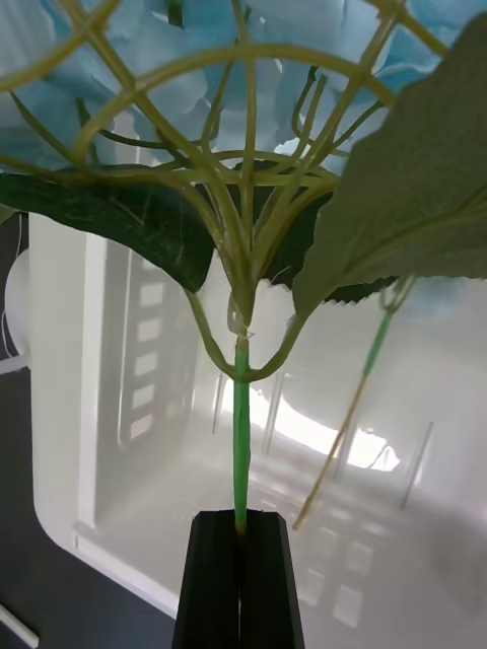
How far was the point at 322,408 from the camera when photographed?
11.70 inches

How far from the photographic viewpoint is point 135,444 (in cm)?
29.7

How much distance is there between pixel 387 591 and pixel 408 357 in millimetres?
159

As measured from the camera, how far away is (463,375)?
25.2 centimetres

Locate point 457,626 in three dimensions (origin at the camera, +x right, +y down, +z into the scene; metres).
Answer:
(0.135, 0.190, 0.247)

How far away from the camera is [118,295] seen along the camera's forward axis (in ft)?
0.794

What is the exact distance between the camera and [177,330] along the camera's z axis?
0.988 feet

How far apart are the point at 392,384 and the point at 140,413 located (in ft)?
0.591

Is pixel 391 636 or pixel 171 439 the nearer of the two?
pixel 391 636

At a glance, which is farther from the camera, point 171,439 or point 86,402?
point 171,439

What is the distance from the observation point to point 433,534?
0.916ft

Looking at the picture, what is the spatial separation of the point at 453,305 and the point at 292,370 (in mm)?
117

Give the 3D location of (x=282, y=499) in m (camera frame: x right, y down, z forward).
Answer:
(0.033, 0.142, 0.322)

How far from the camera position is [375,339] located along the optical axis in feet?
0.884

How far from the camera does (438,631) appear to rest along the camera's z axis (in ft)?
0.801

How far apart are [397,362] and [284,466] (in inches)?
4.95

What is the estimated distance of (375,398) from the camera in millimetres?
278

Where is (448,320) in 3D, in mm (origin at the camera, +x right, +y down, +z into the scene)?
(130, -2, 249)

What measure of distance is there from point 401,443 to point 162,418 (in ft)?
0.589

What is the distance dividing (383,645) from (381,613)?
1.9 cm
